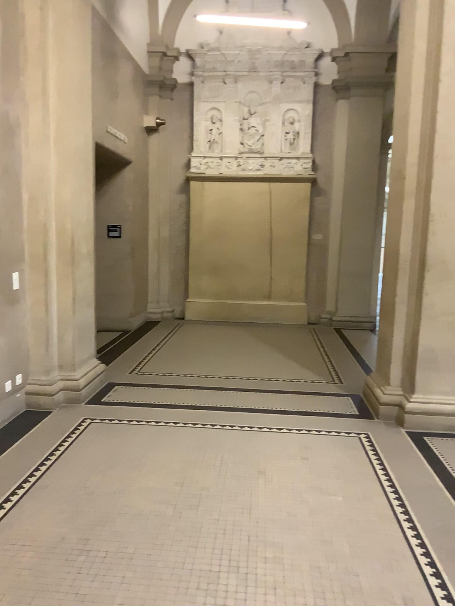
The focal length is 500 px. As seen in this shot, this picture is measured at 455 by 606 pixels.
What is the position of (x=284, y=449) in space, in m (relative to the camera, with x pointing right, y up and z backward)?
(0.43, -1.15, -3.78)

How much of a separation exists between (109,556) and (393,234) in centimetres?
331

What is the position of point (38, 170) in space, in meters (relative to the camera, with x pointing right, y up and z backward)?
(-1.63, 1.09, -4.35)

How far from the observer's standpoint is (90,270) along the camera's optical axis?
4824 mm

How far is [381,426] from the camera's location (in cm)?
432

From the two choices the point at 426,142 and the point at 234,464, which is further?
the point at 426,142

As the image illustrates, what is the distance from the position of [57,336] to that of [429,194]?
3531mm

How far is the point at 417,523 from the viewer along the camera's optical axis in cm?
284

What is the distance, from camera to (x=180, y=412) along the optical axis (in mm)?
4480

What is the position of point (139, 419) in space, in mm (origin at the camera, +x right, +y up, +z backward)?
(-739, -1046, -4289)

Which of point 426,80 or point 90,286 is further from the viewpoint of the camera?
point 90,286

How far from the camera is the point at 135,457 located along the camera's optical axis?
357cm

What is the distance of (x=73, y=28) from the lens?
4.54 meters

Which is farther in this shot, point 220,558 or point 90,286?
point 90,286

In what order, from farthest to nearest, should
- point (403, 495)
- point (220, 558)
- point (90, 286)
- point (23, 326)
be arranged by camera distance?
point (90, 286) → point (23, 326) → point (403, 495) → point (220, 558)

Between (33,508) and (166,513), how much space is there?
757 mm

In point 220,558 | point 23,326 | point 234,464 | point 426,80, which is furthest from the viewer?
point 23,326

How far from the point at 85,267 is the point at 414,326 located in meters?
3.03

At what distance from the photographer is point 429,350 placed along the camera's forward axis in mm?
4254

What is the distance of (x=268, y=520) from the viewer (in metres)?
2.84

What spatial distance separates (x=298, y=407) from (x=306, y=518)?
188 centimetres

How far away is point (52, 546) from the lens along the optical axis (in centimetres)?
255

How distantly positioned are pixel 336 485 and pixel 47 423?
2.33m
